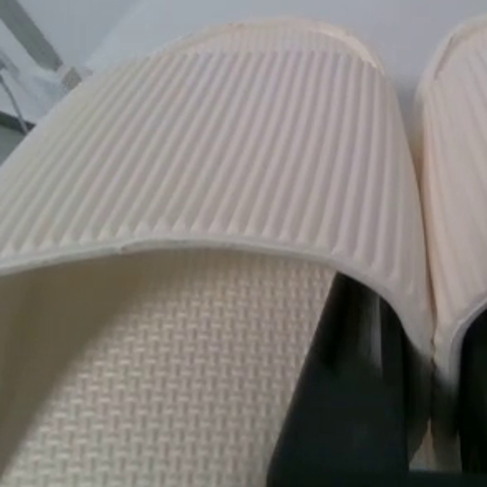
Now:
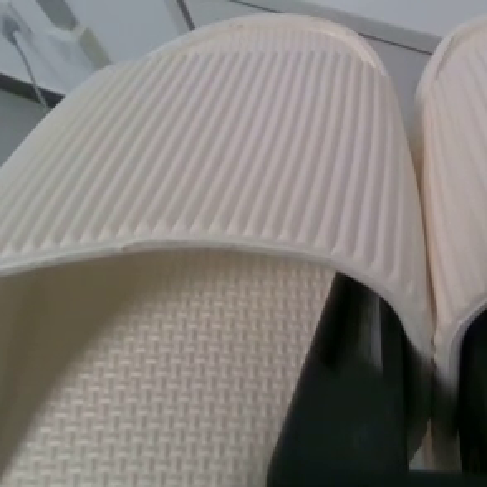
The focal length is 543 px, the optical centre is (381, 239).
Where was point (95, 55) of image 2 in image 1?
hidden
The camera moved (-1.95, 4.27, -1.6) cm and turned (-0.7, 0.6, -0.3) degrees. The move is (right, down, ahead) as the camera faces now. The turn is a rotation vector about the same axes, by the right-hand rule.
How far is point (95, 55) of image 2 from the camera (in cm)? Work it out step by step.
Match in image 1: hidden, so can't triangulate
Depth by eye ≈ 69.2 cm
